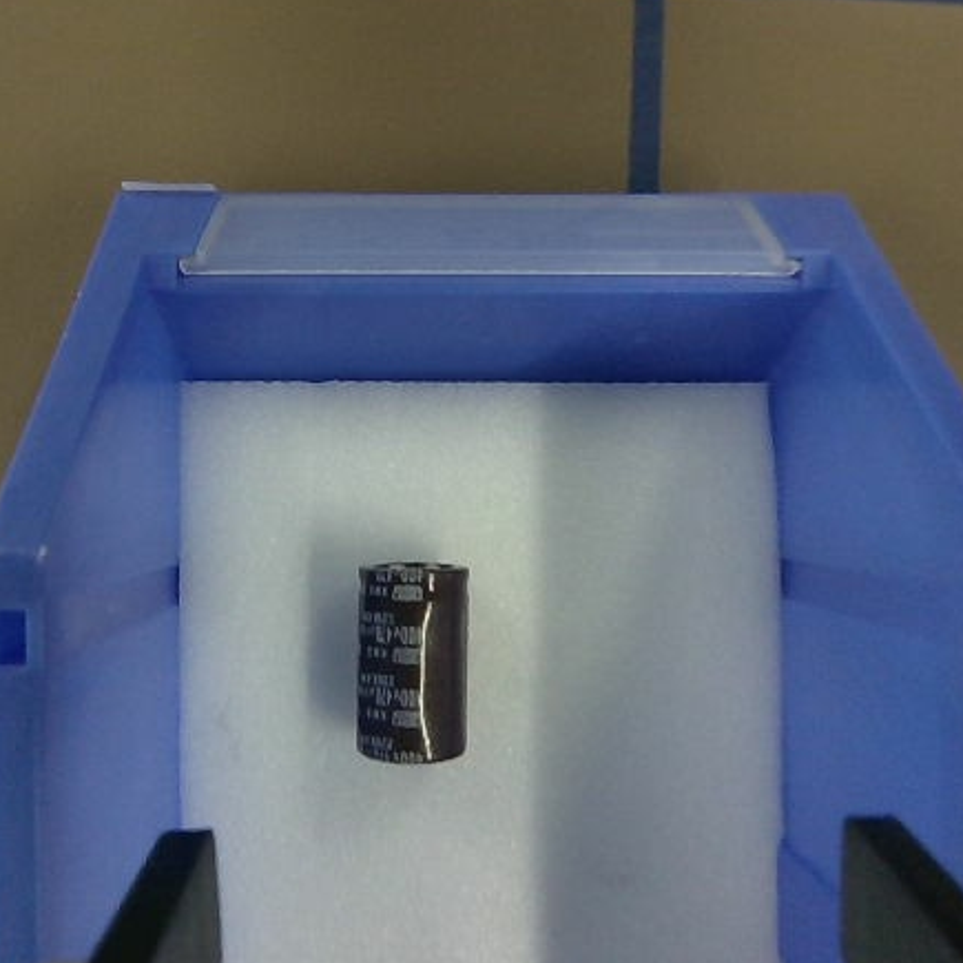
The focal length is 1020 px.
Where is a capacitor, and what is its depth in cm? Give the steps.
Location: (412, 616)
Edge pixels: (410, 762), (413, 563)
Size in pixels = √((413 − 410)² + (762 − 563)²) = 199 px
True size ≈ 5.3 cm
Depth = focal length × true size ÷ size in pixels = 1020 × 5.3 ÷ 199 = 27.2 cm
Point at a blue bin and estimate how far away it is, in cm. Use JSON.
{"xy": [919, 565], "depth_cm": 23.2}
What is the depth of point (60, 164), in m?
0.32
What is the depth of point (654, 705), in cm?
31.0
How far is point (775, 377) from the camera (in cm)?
30.9
